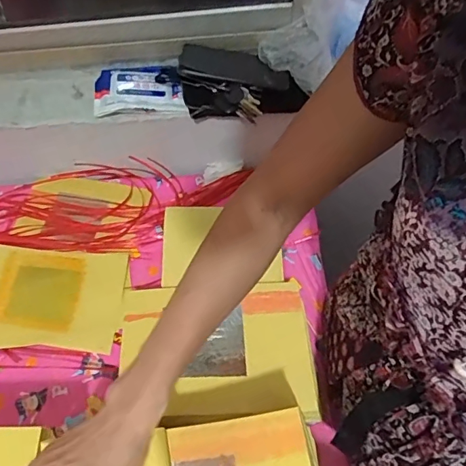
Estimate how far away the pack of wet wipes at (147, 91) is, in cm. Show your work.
Edge pixels: (93, 94), (183, 93)
Real size: about 14.6 cm
Size in the image = sqrt((183 - 93)^2 + (94 - 93)^2) = 90 px
Focal length: about 460 px
Distance = focal length * real size / size in the image = 460 * 14.6 / 90 = 74.6 cm
